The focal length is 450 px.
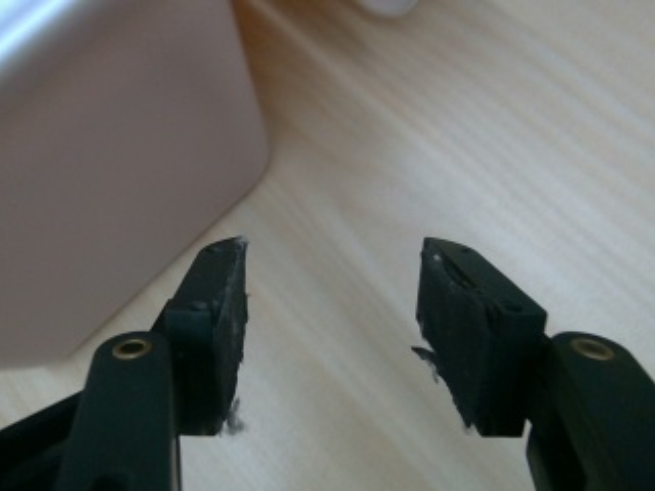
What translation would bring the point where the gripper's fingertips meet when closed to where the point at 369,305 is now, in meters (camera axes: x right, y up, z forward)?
(0.017, -0.019, 0.076)

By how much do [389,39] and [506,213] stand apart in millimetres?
101

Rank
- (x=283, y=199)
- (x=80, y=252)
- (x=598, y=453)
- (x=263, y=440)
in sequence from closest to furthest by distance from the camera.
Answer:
1. (x=598, y=453)
2. (x=80, y=252)
3. (x=263, y=440)
4. (x=283, y=199)

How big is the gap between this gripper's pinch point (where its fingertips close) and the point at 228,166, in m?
0.075

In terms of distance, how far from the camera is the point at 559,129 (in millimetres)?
206

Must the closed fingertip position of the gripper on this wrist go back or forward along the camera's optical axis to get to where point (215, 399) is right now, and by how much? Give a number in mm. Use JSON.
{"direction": "back", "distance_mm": 39}

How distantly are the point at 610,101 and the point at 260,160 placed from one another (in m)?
0.159

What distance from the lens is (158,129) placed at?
0.119 m

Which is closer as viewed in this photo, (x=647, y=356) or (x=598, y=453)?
(x=598, y=453)

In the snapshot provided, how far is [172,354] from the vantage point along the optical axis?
0.072m

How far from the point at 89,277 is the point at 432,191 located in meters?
0.143

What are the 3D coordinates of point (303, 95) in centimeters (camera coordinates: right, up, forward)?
(-1.2, 7.2, 21.3)

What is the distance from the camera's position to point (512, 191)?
0.655 ft

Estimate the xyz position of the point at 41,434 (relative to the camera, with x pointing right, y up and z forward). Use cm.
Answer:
(-4.1, -2.7, 6.0)

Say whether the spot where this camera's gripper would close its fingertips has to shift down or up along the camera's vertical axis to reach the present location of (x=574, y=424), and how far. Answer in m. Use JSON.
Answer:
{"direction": "down", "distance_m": 0.017}

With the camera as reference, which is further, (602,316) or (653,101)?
(653,101)

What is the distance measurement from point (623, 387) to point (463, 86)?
0.177 metres

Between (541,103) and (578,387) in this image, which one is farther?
(541,103)

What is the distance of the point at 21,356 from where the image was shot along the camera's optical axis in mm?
155

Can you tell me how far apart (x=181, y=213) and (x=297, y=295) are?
0.060m

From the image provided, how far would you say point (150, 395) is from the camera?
58 mm

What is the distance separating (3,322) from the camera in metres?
0.130

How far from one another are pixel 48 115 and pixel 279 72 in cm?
14.4

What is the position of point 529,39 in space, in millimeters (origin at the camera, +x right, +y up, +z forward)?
(95, 98, 217)

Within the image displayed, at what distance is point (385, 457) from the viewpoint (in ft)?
0.575

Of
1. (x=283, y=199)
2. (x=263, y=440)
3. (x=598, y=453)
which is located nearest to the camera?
(x=598, y=453)

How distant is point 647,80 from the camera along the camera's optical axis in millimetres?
211
